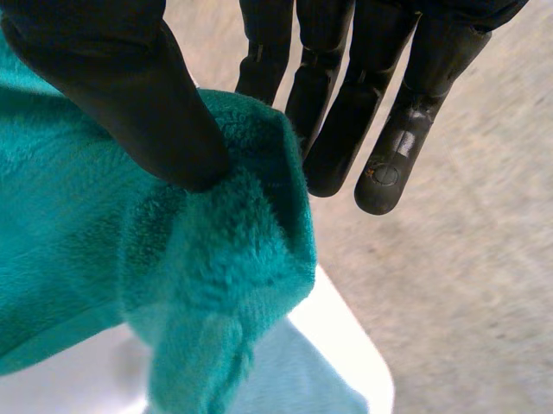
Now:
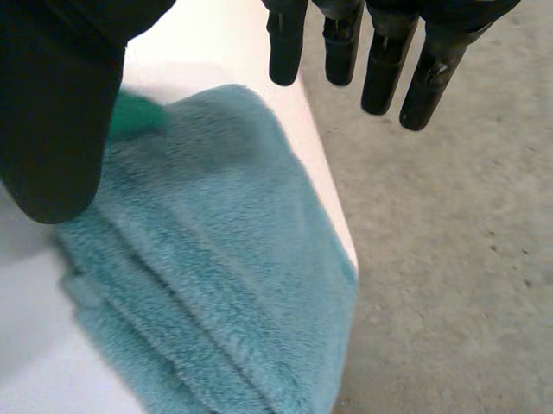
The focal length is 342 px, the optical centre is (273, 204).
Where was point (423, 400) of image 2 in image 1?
out of view
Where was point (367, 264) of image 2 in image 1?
[399, 371]
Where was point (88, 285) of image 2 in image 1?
out of view
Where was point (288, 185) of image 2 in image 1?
[291, 361]
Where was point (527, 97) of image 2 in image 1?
[471, 212]
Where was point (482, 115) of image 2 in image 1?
[443, 231]
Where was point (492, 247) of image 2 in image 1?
[500, 335]
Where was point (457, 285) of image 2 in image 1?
[486, 377]
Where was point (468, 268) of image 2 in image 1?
[488, 359]
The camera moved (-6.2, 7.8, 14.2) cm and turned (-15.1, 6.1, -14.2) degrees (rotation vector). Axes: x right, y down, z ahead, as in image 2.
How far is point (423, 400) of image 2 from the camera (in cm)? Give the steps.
Same point in image 1: out of view, so can't triangulate
Estimated depth ≈ 65.4 cm
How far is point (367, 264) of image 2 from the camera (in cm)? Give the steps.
Same point in image 1: (399, 371)
Lens distortion: small
With the camera's turn undone = (399, 371) rotated by (15.1, -6.1, 14.2) degrees = (321, 286)
Parallax in x = 321 − 367 = -46 px
Pixels from centre = 321 − 273 = 48 px
Depth = (focal length × move right − pixels from centre × move ahead) ÷ parallax = (342 × (-6.2) − 48 × 14.2) ÷ (-46) = (-2120.4 − 681.6) ÷ (-46) = -2802 ÷ (-46) = 60.9 cm
